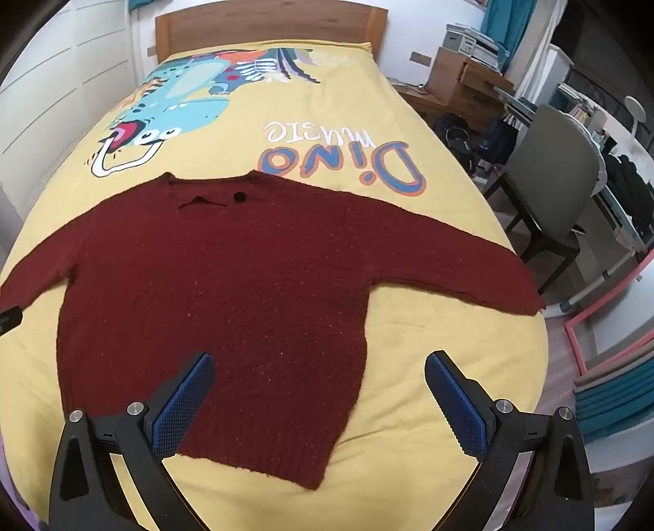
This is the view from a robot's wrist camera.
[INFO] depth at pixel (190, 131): 20.2 in.
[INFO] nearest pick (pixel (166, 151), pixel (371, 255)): Pixel (371, 255).
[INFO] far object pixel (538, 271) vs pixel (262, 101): Pixel (538, 271).
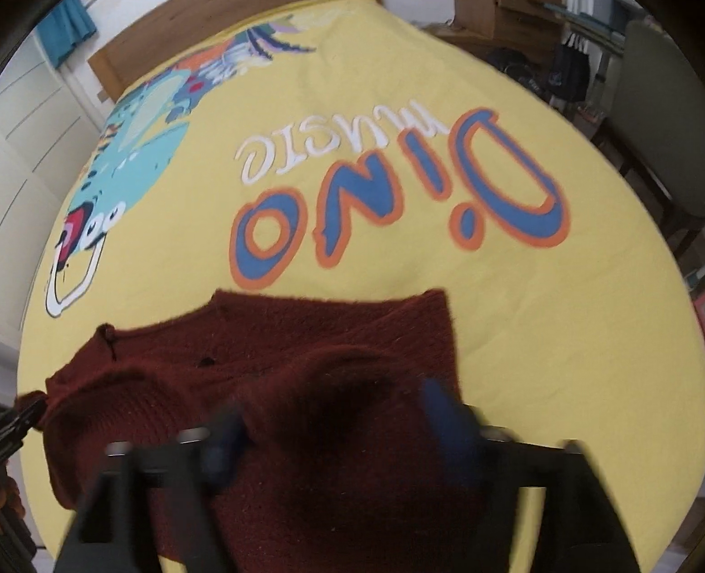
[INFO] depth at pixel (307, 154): 11.8 in.
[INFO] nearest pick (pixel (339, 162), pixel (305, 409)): Pixel (305, 409).
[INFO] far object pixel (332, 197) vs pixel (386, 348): Pixel (332, 197).
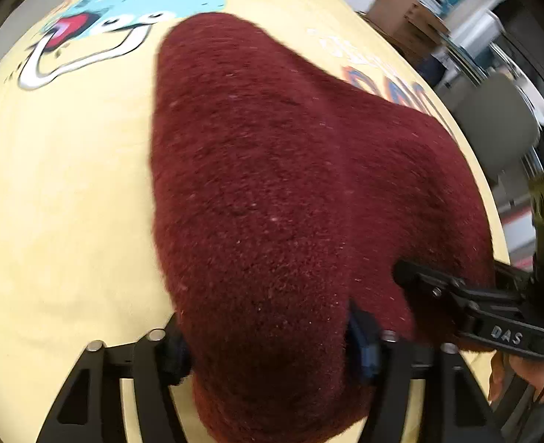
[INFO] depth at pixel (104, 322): 4.1 in.
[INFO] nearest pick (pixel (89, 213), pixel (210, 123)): Pixel (210, 123).
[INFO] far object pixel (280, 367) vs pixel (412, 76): Pixel (412, 76).
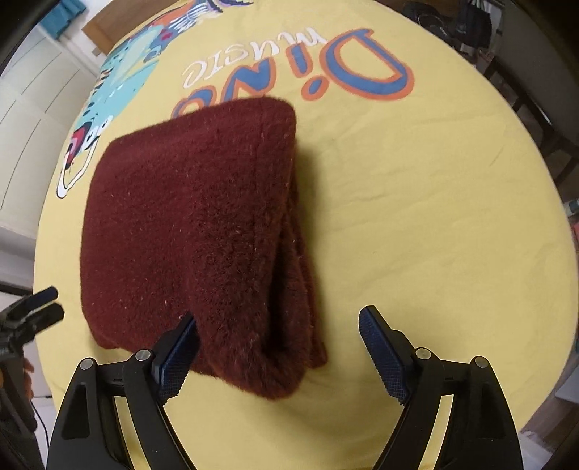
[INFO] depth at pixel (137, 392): 1.8 in.
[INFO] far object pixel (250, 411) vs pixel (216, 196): Pixel (250, 411).
